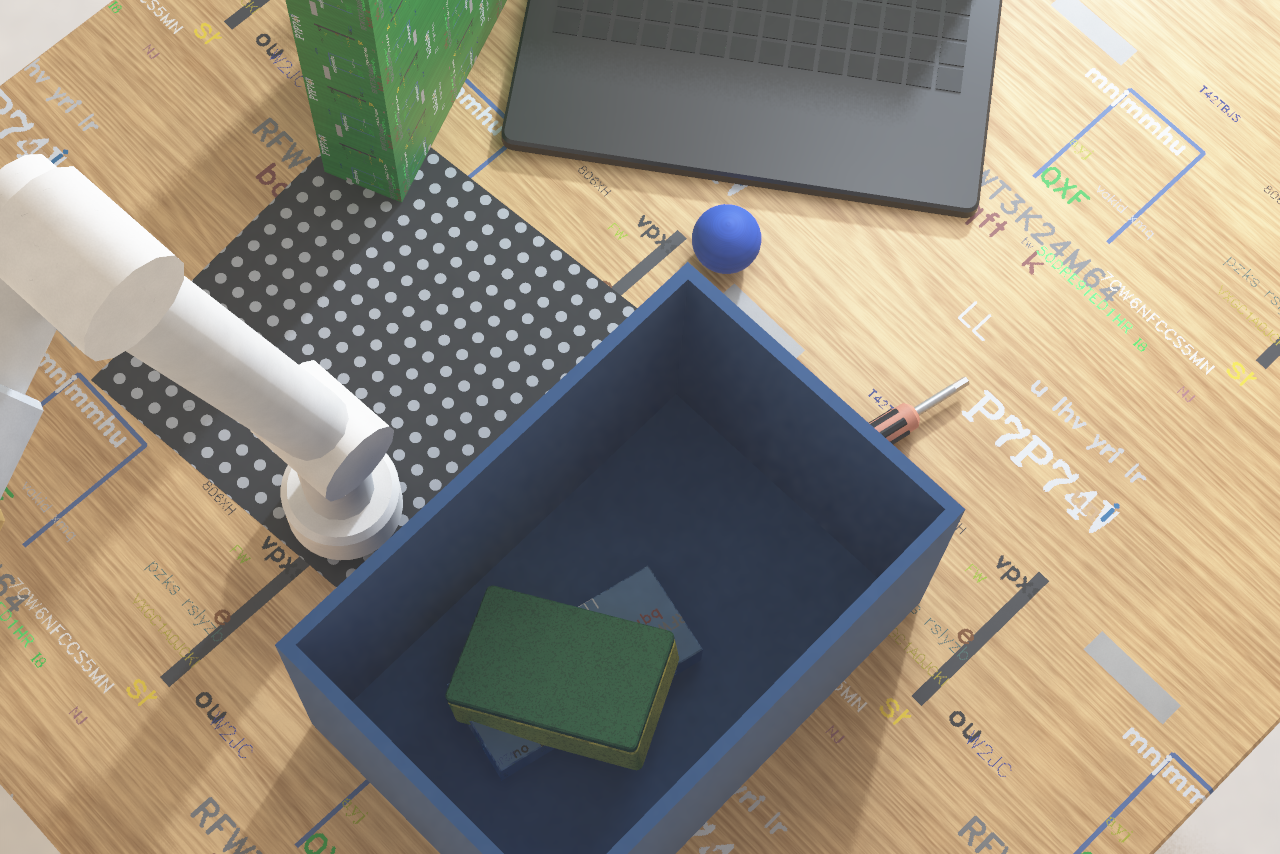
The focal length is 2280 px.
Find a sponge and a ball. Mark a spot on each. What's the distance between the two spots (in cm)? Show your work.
Sponge: pixel (564, 676), depth ~ 126.1 cm
Ball: pixel (726, 239), depth ~ 137.7 cm
Gap across the image ~ 26.8 cm
Depth gap = 137.7 - 126.1 = 11.6 cm
Straight-line distance = sqrt(gap across the image**2 + depth gap**2) = sqrt(26.8**2 + 11.6**2) = 29.2 cm
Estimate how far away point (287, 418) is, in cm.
112.1
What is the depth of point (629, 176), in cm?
143.6
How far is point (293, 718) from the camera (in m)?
1.307
